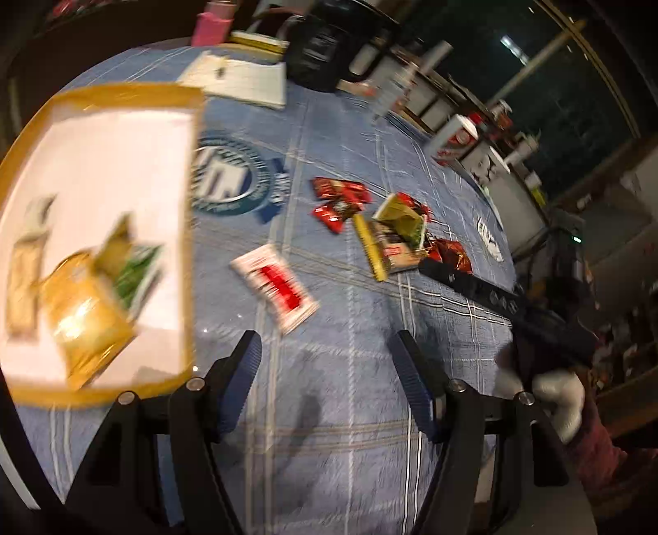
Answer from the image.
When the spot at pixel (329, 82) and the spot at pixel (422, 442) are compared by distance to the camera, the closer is the spot at pixel (422, 442).
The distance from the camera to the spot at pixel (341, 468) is 0.16 m.
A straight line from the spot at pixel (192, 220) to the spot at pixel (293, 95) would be 0.34 m long.
